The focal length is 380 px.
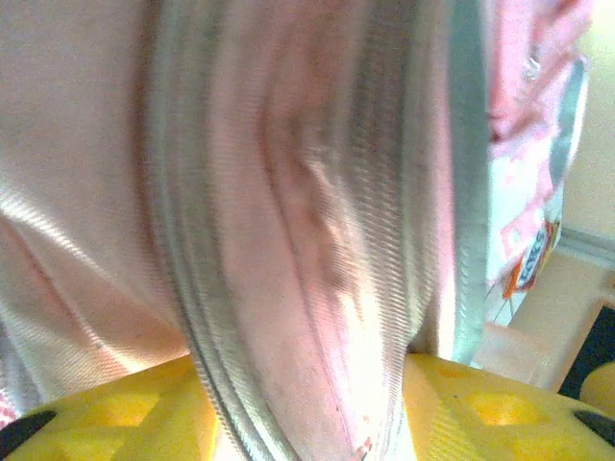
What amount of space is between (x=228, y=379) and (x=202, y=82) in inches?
2.52

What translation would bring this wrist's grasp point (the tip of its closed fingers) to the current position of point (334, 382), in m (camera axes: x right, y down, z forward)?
(0.006, 0.005, 0.006)

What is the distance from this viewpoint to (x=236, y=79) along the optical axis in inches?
3.24

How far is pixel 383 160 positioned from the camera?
0.080 m

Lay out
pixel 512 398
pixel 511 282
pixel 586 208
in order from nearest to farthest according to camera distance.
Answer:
pixel 512 398, pixel 511 282, pixel 586 208

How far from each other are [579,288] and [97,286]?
2.895 ft

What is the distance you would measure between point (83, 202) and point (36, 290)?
23 millimetres

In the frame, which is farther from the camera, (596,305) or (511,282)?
(596,305)

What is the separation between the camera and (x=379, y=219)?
83 mm

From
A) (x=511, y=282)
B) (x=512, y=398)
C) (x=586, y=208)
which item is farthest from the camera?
(x=586, y=208)

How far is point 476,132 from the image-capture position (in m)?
0.085

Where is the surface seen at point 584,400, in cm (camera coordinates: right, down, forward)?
(47.8, 28.9, 64.5)

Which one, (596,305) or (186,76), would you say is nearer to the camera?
(186,76)

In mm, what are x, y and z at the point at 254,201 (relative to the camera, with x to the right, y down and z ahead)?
(-11, -7, 84)

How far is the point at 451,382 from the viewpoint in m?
0.074

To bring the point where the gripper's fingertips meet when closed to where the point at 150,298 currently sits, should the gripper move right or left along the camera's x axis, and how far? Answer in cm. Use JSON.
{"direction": "left", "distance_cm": 3.6}

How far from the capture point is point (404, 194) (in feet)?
0.265

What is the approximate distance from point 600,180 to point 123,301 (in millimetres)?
773

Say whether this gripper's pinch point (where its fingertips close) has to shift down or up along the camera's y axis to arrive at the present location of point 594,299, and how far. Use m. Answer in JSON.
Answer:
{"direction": "down", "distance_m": 0.093}

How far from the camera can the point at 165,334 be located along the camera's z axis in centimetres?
8.9

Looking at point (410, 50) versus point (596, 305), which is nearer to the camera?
point (410, 50)

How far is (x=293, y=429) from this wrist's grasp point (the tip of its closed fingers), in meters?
0.016

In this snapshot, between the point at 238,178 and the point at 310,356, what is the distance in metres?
0.048

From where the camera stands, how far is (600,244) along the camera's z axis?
2.433 feet

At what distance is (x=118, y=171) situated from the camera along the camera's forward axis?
0.081 m

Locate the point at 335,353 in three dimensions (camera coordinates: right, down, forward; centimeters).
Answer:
(0.8, 3.1, 9.8)

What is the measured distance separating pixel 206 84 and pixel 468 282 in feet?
0.249
